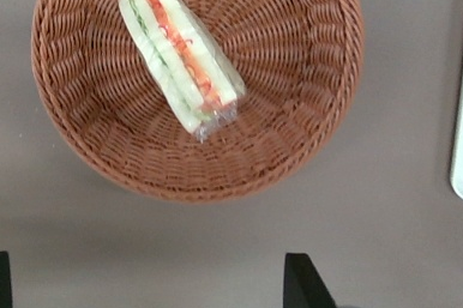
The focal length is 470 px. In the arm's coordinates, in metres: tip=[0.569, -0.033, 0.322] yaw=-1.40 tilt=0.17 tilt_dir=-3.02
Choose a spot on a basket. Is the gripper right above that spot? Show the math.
Basket: at (86, 127)
Spot straight below the gripper: (170, 88)
Offset right in the image ~ -0.084 m
Offset up in the image ~ -0.061 m
Image right, in the arm's axes = (cos(yaw), sin(yaw)) = (cos(-1.40), sin(-1.40)) = (0.170, -0.985)
Image up, in the arm's axes = (-sin(yaw), cos(yaw)) = (0.985, 0.170)
Move = offset right * image right + offset up * image up = -0.084 * (0.170, -0.985) + (-0.061) * (0.985, 0.170) = (-0.074, 0.072) m
Target = tip + move = (0.569, -0.033) + (-0.074, 0.072) = (0.495, 0.039) m
Distance to move = sqrt((-0.074)**2 + 0.072**2) = 0.103 m
Lined up (within 0.02 m)? 0.103 >= 0.02, so no
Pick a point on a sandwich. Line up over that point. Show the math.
Sandwich: at (181, 50)
Spot straight below the gripper: (170, 88)
Offset right in the image ~ 0.010 m
Offset up in the image ~ 0.026 m
Image right, in the arm's axes = (cos(yaw), sin(yaw)) = (cos(-1.40), sin(-1.40)) = (0.170, -0.985)
Image up, in the arm's axes = (-sin(yaw), cos(yaw)) = (0.985, 0.170)
Move = offset right * image right + offset up * image up = 0.010 * (0.170, -0.985) + 0.026 * (0.985, 0.170) = (0.027, -0.005) m
Target = tip + move = (0.569, -0.033) + (0.027, -0.005) = (0.596, -0.038) m
Distance to move = sqrt(0.027**2 + (-0.005)**2) = 0.027 m
Lined up before moving (within 0.02 m)? 0.027 >= 0.02, so no
